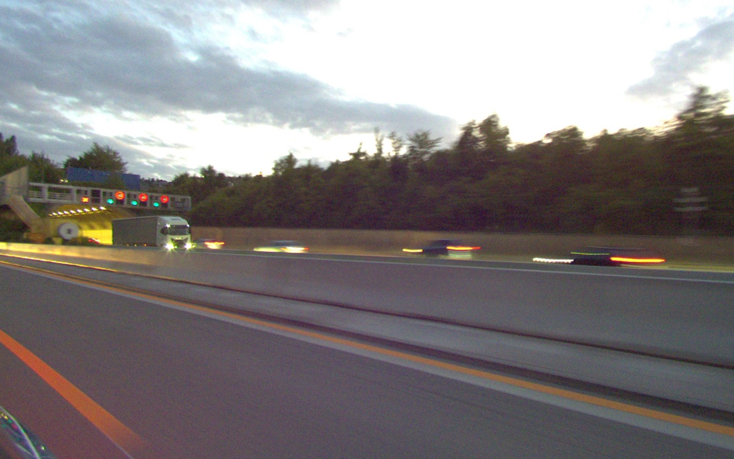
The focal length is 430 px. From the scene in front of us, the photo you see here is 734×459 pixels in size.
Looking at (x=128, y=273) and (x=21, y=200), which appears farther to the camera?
(x=21, y=200)

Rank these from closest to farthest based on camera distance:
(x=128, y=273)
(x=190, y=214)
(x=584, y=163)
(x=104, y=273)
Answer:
(x=128, y=273)
(x=104, y=273)
(x=584, y=163)
(x=190, y=214)

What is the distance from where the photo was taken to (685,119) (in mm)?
36902

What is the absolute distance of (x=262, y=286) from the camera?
9567 mm

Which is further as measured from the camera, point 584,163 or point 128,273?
point 584,163

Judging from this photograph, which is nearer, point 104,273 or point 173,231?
point 104,273

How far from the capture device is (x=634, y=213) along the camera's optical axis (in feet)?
98.8

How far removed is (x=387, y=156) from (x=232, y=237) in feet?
84.6

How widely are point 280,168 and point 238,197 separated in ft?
29.5

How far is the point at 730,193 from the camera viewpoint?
93.6 feet

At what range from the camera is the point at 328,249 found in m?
49.4

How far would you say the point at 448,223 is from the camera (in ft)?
135

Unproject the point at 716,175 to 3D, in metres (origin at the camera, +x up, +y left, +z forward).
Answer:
(3.91, -26.11, 32.11)

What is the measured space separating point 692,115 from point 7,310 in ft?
150

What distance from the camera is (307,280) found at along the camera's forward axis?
867 cm

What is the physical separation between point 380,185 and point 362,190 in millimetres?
2955

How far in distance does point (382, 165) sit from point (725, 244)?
108ft

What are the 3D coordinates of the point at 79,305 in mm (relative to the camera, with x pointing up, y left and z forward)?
(-1545, 6022, 9133)

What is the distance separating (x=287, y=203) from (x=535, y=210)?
38.6m

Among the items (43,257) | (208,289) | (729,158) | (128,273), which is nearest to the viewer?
(208,289)

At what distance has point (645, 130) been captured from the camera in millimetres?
38030

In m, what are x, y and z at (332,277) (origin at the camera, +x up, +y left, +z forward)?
(-0.88, 0.66, 8.20)

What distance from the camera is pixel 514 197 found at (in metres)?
37.5
